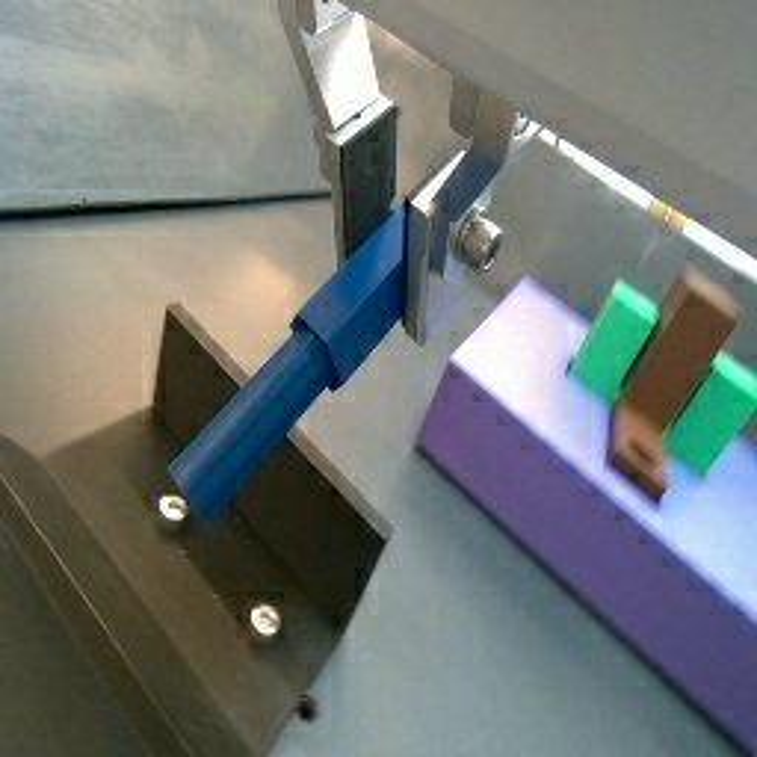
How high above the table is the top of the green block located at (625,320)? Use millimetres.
108 millimetres
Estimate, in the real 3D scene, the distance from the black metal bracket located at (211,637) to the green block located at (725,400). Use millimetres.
322 millimetres
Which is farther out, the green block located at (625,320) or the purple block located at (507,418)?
the green block
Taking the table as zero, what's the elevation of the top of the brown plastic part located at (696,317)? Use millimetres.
134 millimetres
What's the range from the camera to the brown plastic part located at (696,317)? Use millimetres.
282 millimetres
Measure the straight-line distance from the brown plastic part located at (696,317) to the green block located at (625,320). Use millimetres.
41 millimetres
